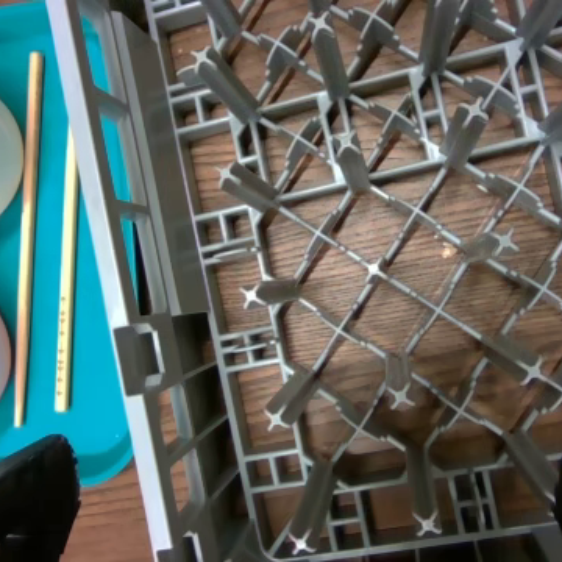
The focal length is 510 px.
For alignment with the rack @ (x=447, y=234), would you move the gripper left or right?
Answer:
Right
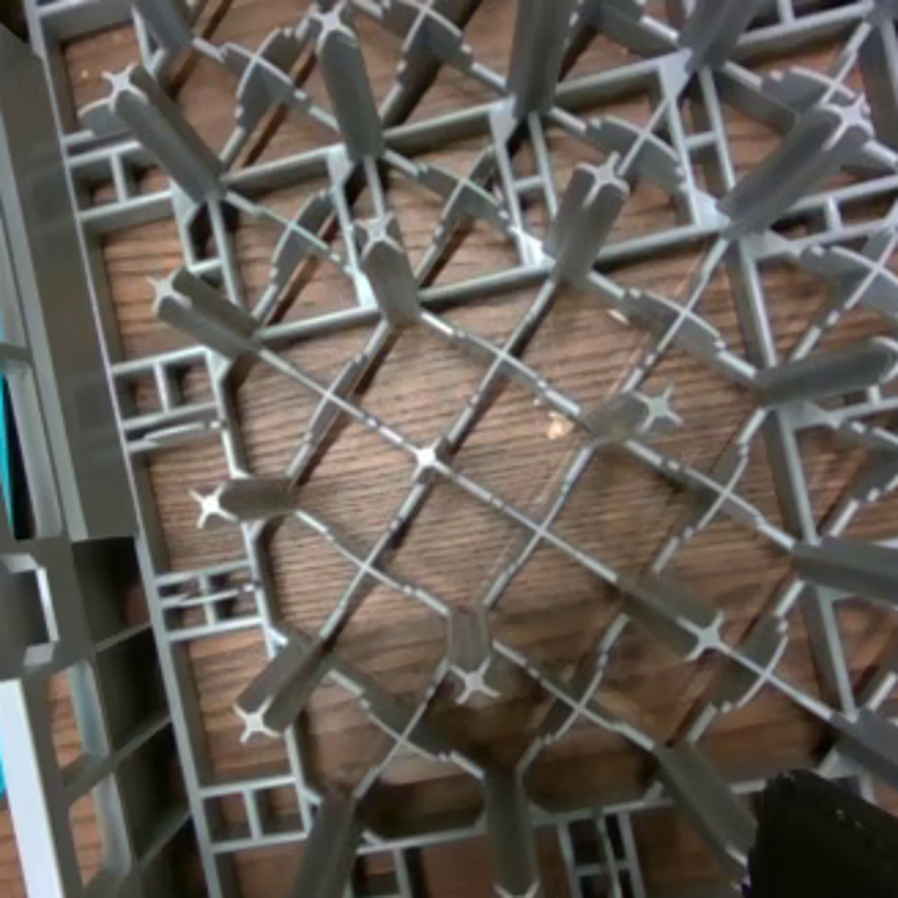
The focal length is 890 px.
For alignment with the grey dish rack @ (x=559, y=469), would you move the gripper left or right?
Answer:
Right
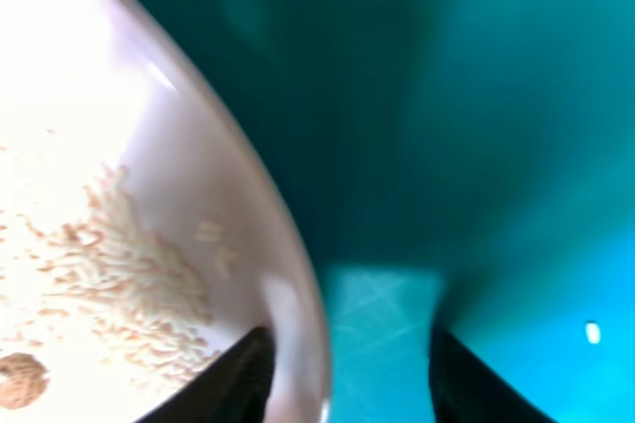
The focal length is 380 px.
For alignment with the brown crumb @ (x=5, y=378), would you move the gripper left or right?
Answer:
Left
